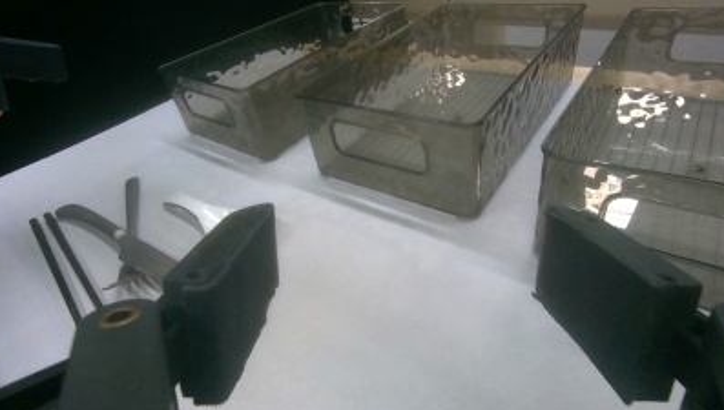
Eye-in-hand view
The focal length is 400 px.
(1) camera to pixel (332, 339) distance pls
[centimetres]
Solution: About 22.5 cm.
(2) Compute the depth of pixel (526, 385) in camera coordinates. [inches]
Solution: 7.4 in from the camera.
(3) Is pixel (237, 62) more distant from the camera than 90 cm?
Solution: No.
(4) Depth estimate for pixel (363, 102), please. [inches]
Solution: The camera is 15.0 in from pixel (363, 102).
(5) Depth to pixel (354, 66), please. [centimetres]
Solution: 35.8 cm or so.
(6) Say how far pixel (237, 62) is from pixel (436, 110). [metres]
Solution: That's roughly 0.250 m.
